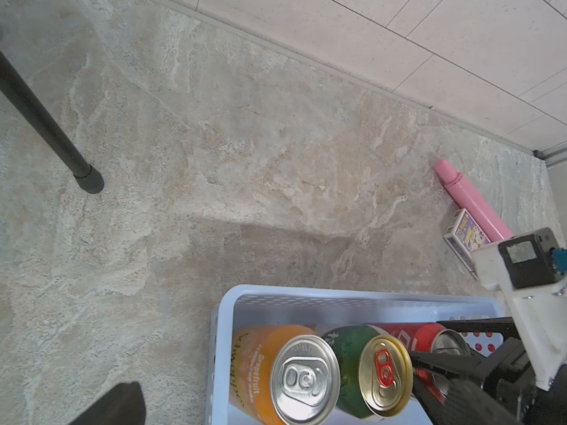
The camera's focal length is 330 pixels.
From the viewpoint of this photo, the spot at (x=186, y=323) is 29.7 centimetres away.
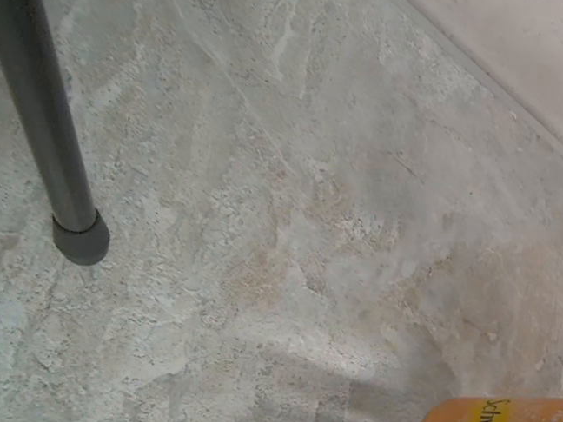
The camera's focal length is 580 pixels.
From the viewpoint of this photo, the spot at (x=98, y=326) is 26.8 centimetres away.
